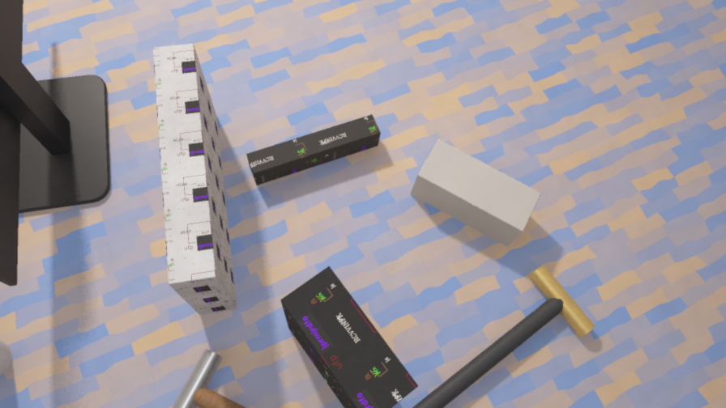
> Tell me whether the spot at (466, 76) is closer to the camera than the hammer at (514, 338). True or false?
False
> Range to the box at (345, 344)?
Around 24.3 in
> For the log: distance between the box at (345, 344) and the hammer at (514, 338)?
Around 11.5 in
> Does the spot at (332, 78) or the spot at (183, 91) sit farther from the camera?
The spot at (332, 78)
